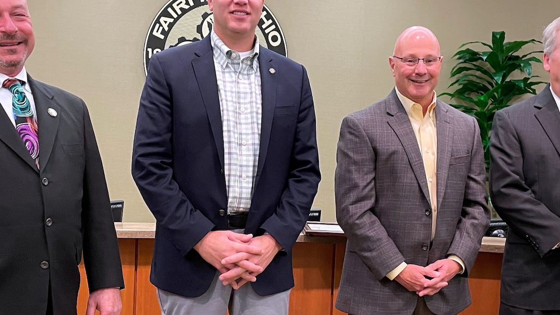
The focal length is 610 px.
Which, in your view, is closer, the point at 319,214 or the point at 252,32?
the point at 252,32

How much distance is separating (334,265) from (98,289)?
117cm

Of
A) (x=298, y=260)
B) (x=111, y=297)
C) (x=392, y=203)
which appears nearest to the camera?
(x=111, y=297)

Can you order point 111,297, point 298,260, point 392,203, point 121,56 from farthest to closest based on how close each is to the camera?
point 121,56 → point 298,260 → point 392,203 → point 111,297

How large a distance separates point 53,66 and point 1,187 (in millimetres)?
3110

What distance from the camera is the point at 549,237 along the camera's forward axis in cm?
228

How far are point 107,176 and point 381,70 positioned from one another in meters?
2.29

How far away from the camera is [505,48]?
4.70 meters

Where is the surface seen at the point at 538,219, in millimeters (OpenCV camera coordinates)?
(963, 232, 2288)

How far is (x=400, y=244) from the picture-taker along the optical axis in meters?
2.20

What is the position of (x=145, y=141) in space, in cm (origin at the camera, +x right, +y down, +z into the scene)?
(-43, -5, 192)

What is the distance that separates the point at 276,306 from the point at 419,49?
1.07 metres

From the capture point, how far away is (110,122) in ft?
14.9

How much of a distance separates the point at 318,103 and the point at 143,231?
253 cm

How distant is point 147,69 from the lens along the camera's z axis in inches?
180

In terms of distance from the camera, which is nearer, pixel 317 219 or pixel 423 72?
pixel 423 72

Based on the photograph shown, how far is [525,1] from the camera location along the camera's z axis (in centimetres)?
505

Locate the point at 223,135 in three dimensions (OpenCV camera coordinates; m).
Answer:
(-0.18, -0.07, 1.95)

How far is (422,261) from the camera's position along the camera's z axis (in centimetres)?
220

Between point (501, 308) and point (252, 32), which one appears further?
point (501, 308)

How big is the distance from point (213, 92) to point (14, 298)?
0.84m

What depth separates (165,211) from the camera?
6.17ft

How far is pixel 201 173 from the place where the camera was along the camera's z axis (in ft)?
6.34
